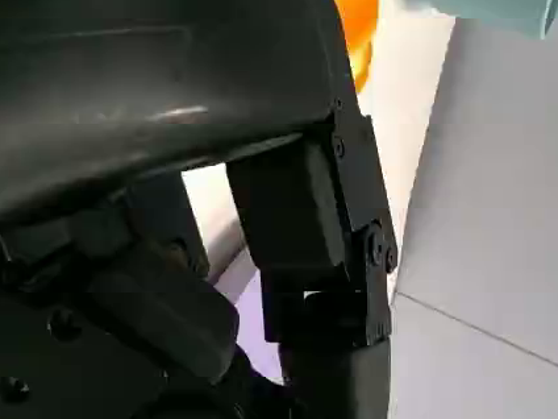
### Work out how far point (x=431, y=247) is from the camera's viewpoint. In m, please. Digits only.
0.528

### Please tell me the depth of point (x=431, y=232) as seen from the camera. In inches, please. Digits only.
20.7

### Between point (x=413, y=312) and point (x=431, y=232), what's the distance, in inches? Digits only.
3.7

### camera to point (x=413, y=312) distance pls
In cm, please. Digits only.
55.1

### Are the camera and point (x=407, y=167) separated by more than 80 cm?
no

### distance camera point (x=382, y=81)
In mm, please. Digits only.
361

